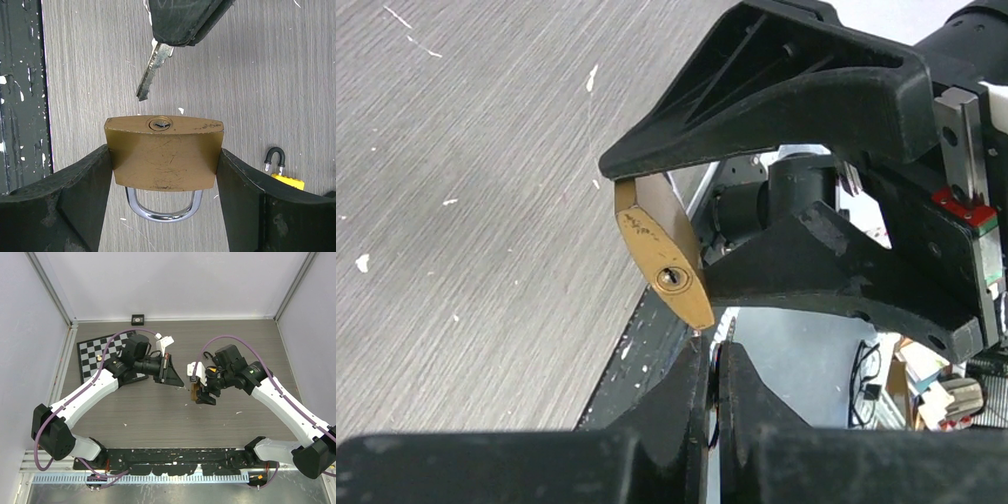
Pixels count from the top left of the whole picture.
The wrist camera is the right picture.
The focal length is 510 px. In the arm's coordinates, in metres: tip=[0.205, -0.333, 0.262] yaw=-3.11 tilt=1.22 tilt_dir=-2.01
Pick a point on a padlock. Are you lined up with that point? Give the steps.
Padlock: pixel (662, 252)
Going straight down, the gripper lands at: (392, 342)
Offset right in the image ~ 0.014 m
Offset up in the image ~ 0.034 m
Image right, in the arm's axes = (cos(yaw), sin(yaw)) = (cos(-3.11), sin(-3.11)) = (-1.000, -0.032)
Image up, in the arm's axes = (-sin(yaw), cos(yaw)) = (0.032, -1.000)
Move = offset right * image right + offset up * image up = 0.014 * (-1.000, -0.032) + 0.034 * (0.032, -1.000) = (-0.013, -0.034) m
New position = tip + move = (0.205, -0.333) + (-0.013, -0.034) = (0.192, -0.367) m
Distance to move = sqrt((-0.013)**2 + (-0.034)**2) = 0.036 m
Lined up (within 0.02 m)? 0.036 >= 0.02, so no
